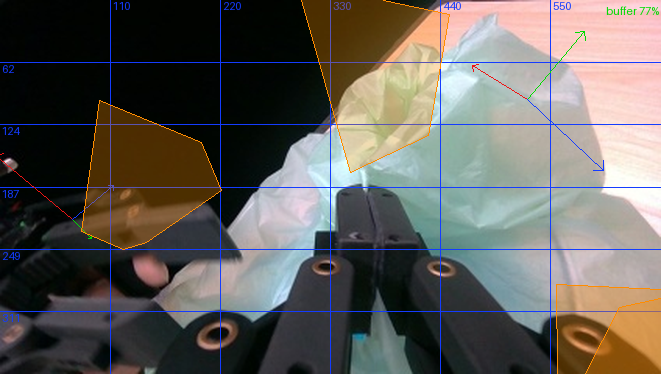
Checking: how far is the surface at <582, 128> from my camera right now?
137 mm.
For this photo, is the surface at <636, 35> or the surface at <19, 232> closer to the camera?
The surface at <19, 232>.
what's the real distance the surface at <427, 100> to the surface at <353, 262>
96 mm.
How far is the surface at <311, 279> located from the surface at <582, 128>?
135 mm.
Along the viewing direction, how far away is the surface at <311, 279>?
67 mm.
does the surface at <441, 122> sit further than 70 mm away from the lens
Yes.
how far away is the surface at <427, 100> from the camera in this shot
148 mm.
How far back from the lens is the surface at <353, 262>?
80 mm.
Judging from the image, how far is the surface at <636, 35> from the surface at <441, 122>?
332 mm.
